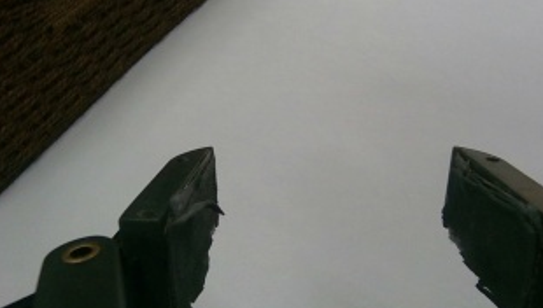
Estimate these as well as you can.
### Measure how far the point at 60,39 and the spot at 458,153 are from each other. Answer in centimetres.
31.2 centimetres

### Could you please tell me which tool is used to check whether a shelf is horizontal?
A spirit level.

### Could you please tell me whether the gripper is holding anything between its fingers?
No, nothing is held.

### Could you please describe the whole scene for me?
Two dark gripper fingers, with worn and ragged material on their inner faces, reach in from the bottom of the picture and are spread apart. Behind them is a plain, pale surface that fills most of the view. A brown area with a rough, woven-looking texture is in the upper left corner.

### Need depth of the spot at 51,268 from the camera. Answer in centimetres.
6.6 centimetres

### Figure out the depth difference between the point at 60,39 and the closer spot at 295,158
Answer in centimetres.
6.1 centimetres

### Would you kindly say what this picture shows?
It shows an open, dark gripper with worn fingertips in front of a plain pale surface, with a brown textured area in the corner.

